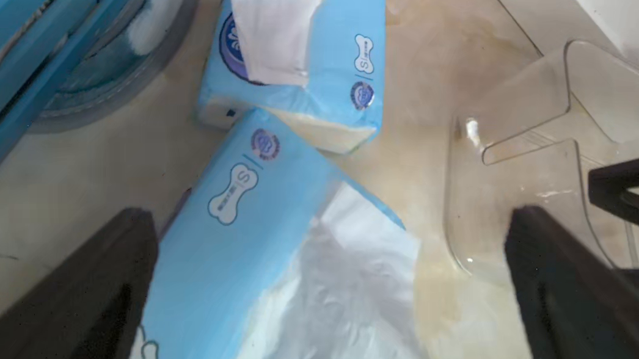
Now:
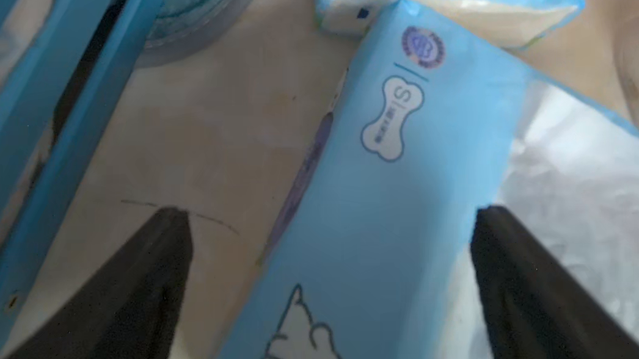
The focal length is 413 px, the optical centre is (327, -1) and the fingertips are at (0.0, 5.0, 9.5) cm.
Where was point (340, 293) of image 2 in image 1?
[172, 318]
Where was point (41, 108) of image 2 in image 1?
out of view
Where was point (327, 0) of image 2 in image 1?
[204, 100]
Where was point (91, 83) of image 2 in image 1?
out of view
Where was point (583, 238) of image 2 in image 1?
[338, 283]
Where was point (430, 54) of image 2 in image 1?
[269, 150]
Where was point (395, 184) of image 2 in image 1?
[226, 241]
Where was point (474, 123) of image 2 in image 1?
[288, 202]
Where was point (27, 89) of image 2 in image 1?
out of view
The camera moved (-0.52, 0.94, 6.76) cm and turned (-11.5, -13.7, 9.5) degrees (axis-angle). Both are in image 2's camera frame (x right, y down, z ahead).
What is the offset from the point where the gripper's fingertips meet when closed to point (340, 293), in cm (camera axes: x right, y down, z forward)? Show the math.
Match in image 1: (172, 318)
Lens distortion: small
Corrected for the turn = (172, 318) rotated by (11.5, 13.7, -9.5) degrees = (328, 202)
Shift in y = 202 - 293 = -91 px
Pixels from centre = 202 - (-1) = 203 px
Depth = (focal length × move down - pixels from centre × move ahead) / shift = (413 × 0.94 - 203 × 6.76) / (-91) = (388.22 - 1372.28) / (-91) = -984.06 / (-91) = 10.8 cm
Right of the camera ≈ 0.3 cm
Down from the camera ≈ 7.2 cm
Offset = (right, down, depth) - fingertips = (0.3, 7.2, 10.8) - (0.0, 5.0, 9.5) = (0.3, 2.2, 1.3) cm
Between the fingers? no
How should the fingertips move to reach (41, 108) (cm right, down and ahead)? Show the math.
Match in image 1: out of view, so can't triangulate
Depth by eye ≈ 12.2 cm
Right of the camera ≈ -8.5 cm
Down from the camera ≈ 3.0 cm
Offset = (right, down, depth) - fingertips = (-8.5, 3.0, 12.2) - (0.0, 5.0, 9.5) = (-8.5, -2.0, 2.7) cm
Between the fingers? no
